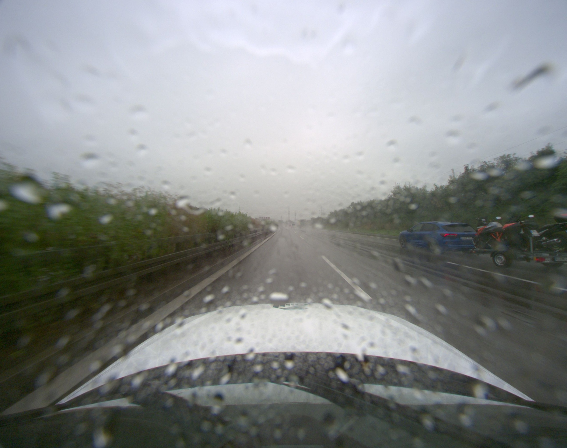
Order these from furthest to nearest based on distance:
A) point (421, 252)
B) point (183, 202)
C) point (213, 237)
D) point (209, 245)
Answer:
point (421, 252) > point (213, 237) > point (209, 245) > point (183, 202)

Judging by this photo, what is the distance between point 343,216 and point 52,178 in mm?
71321

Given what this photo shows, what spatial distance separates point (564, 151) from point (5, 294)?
28.9 meters

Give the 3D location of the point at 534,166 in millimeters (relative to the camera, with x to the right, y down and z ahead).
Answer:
(20877, -4708, 17961)

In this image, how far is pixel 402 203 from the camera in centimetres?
3676

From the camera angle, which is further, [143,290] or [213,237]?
[213,237]

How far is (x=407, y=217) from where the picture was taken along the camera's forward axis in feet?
111

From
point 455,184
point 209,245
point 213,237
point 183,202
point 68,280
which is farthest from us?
point 455,184

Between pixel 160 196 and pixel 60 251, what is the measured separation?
262cm

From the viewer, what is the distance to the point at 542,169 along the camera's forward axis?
1686 centimetres

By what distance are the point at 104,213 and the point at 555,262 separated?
416 inches

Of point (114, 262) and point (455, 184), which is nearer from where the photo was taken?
point (114, 262)

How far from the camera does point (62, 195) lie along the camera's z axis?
3.18m

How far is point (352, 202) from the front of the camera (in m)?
64.7

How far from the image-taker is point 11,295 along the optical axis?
2.37 metres

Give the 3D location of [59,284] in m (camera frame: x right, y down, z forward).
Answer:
(-3.15, 0.83, 2.92)

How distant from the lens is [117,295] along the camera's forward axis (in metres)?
4.11

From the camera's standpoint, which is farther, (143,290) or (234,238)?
(234,238)

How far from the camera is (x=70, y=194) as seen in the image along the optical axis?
3.31 meters

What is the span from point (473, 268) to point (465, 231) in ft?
8.27

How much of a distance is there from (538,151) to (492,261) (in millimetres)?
19383

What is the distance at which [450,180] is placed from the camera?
2782cm

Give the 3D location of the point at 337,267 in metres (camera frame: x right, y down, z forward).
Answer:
(1.73, 1.52, 7.34)
